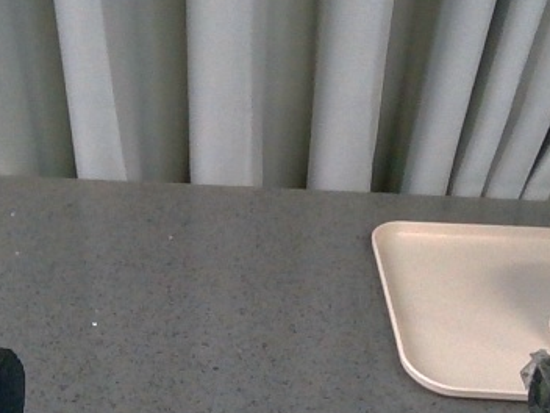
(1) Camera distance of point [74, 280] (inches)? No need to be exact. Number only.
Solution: 21
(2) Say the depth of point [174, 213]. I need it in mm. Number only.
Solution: 647
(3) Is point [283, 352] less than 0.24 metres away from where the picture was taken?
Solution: no
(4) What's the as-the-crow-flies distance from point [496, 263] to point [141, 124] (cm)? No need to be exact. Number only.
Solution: 39
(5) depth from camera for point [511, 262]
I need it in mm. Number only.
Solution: 592
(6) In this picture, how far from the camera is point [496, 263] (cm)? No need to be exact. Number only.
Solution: 59
